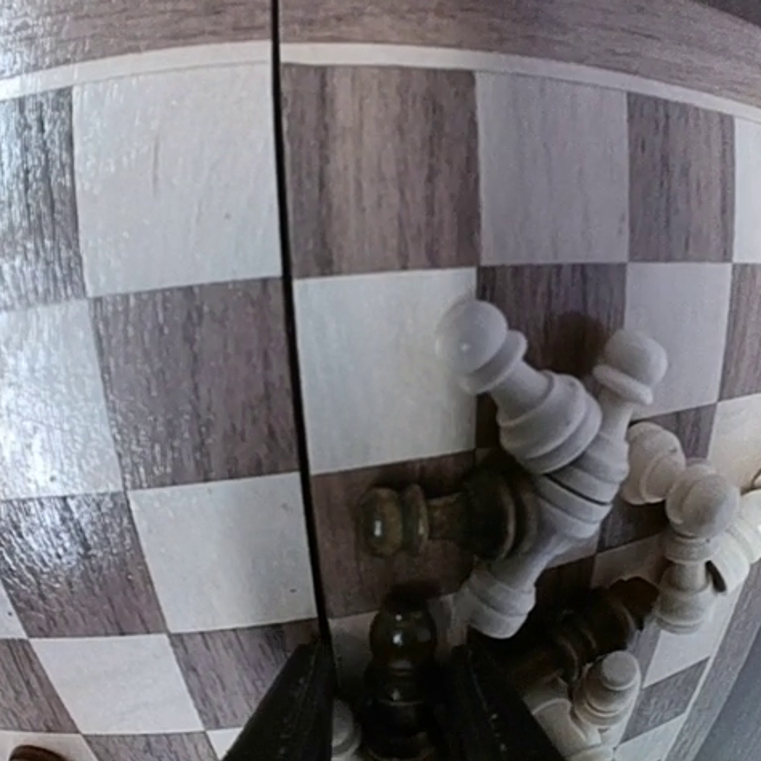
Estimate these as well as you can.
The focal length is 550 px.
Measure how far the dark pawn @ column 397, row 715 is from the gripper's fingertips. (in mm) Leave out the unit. 9
